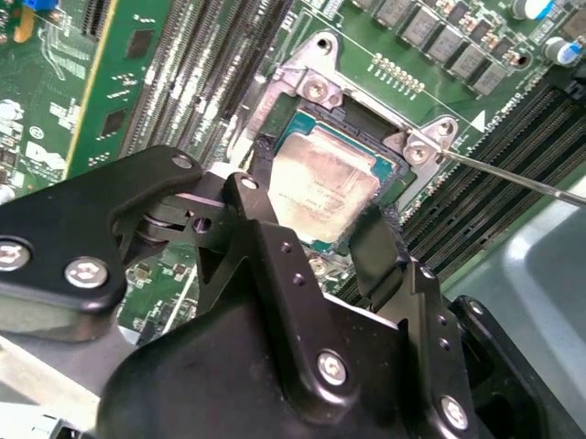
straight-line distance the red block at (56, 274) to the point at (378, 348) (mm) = Not in view.
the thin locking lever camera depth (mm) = 104
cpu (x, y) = (316, 178)
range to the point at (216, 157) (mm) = 148
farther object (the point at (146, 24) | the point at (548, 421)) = point at (146, 24)
